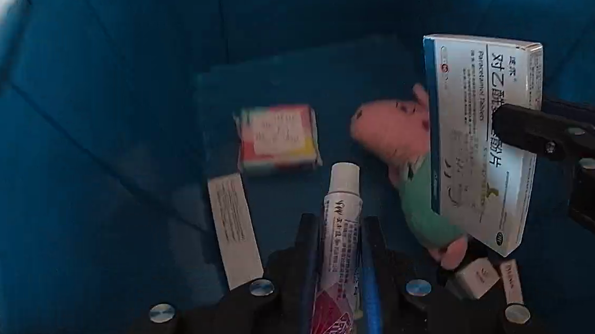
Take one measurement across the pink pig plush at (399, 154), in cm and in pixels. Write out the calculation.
Real size ≈ 14.9 cm
Edges: (385, 100), (425, 247)
Apparent size = √((425 − 385)² + (247 − 100)²) = 152 px
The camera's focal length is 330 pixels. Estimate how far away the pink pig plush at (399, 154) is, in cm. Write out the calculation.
Depth = focal length × real size ÷ apparent size = 330 × 14.9 ÷ 152 = 32.3 cm
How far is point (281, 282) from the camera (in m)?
0.08
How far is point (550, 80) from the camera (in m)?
0.23
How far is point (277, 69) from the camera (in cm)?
42.2
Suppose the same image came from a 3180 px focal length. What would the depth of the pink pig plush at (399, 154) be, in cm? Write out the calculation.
Depth = focal length × real size ÷ apparent size = 3180 × 14.9 ÷ 152 = 311.7 cm
